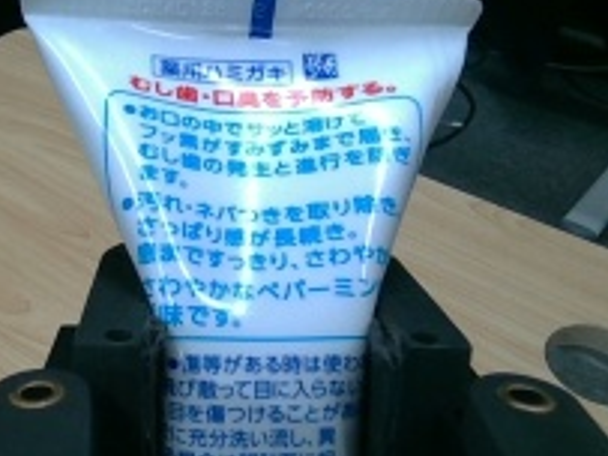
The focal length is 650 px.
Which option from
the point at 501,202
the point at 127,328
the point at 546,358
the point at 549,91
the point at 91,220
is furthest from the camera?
the point at 549,91

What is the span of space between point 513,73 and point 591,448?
1834mm

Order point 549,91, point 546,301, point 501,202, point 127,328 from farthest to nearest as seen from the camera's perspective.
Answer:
point 549,91, point 501,202, point 546,301, point 127,328

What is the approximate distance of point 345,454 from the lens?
0.280 feet

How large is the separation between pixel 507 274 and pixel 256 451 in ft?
1.07

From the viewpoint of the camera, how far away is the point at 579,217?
141.8 cm

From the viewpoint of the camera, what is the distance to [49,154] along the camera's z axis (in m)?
0.45

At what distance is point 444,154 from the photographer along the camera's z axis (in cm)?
159.7

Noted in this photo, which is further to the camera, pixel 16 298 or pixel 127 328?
pixel 16 298

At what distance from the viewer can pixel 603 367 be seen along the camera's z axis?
35.7cm

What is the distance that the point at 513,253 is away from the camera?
39.9 cm

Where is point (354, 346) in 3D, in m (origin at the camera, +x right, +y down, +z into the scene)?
(0.006, 0.015, 0.085)

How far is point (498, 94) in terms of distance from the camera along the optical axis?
5.891ft

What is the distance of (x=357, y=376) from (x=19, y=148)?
1.432ft

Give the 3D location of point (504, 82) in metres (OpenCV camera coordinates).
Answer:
(0.508, -0.375, 1.836)

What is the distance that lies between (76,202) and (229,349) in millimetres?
364

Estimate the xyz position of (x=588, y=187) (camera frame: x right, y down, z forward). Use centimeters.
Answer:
(59.7, -8.2, 152.5)

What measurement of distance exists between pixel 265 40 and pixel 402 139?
2.2 centimetres

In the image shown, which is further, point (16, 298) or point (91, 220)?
point (91, 220)

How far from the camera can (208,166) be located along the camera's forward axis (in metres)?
0.08

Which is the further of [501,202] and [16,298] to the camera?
[501,202]

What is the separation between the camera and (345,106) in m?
0.09

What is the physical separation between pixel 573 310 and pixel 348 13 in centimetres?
31.7
